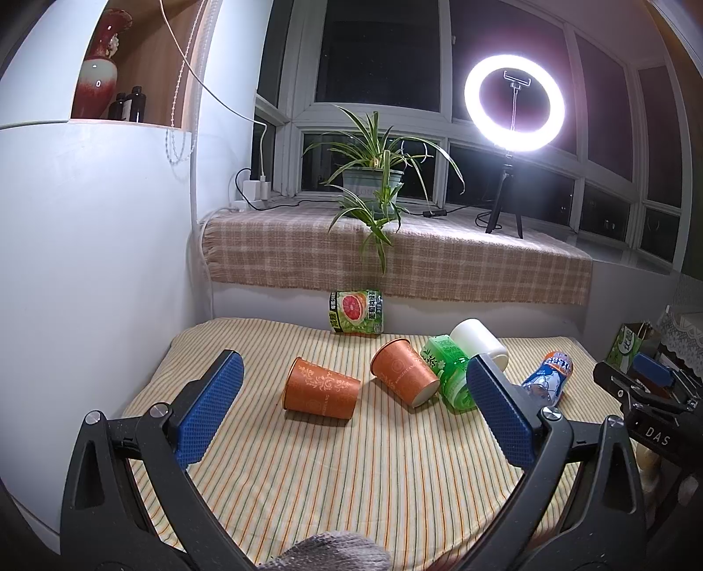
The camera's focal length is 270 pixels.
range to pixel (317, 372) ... 30.4 cm
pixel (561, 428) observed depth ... 5.2 cm
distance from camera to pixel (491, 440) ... 26.6 cm
